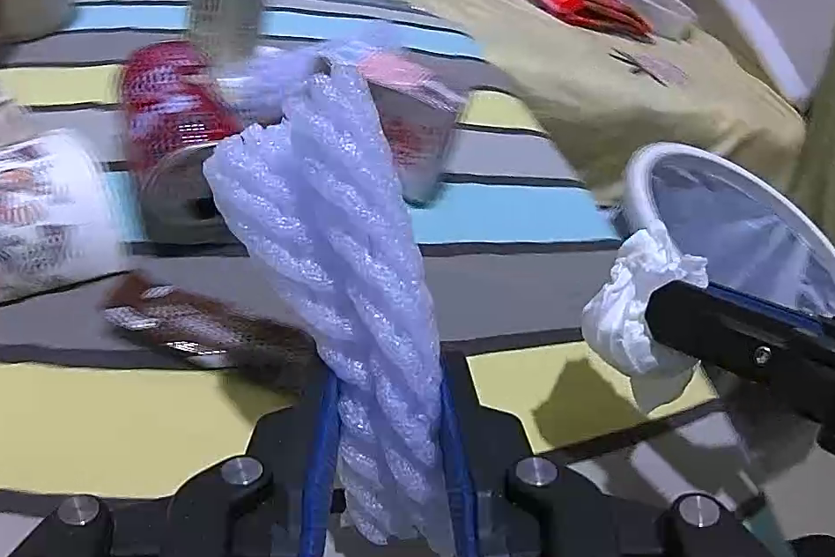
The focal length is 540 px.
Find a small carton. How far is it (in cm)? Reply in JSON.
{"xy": [412, 121], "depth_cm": 23.7}
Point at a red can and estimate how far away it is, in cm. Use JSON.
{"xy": [174, 129], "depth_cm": 18.2}
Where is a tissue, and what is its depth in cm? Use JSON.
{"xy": [632, 315], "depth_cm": 14.7}
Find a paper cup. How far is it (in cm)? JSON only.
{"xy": [227, 11], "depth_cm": 27.7}
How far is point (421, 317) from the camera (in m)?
0.105
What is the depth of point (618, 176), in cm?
77.0
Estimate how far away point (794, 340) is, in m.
0.099
